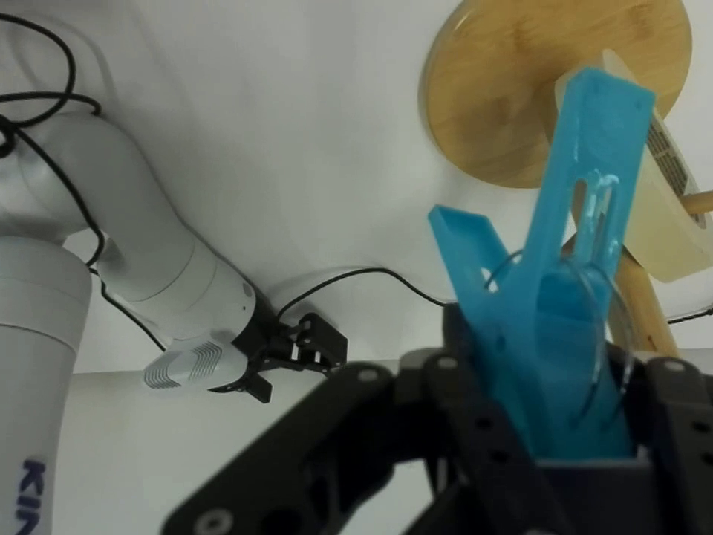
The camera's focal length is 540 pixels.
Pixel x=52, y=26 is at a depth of 34cm.
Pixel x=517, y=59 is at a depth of 32cm.
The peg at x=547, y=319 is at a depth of 14cm.
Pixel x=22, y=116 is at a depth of 37cm.
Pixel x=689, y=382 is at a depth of 11cm.
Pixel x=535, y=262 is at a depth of 14cm.
